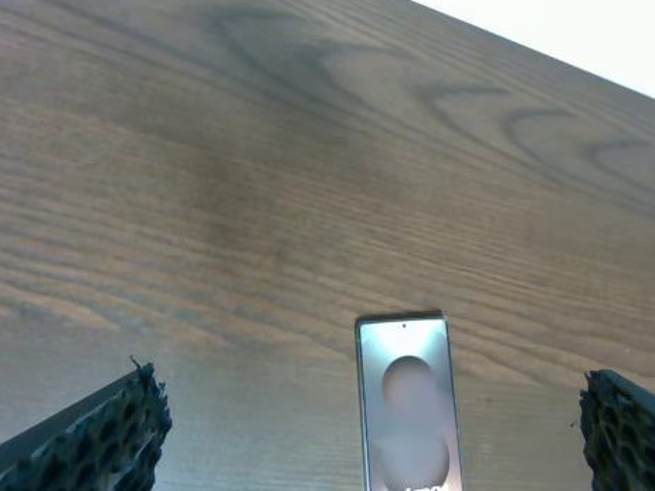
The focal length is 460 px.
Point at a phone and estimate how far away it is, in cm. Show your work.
Pixel: (410, 427)
Endpoints: (360, 406), (454, 400)
Span in the image = √((454 - 360)² + (406 - 400)²) = 94 px
Actual span ≈ 7.6 cm
Distance from the camera = focal length · actual span / span in the image = 460 · 7.6 / 94 = 37.2 cm
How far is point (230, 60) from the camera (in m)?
0.373
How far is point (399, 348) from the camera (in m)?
0.358
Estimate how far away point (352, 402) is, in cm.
34.5
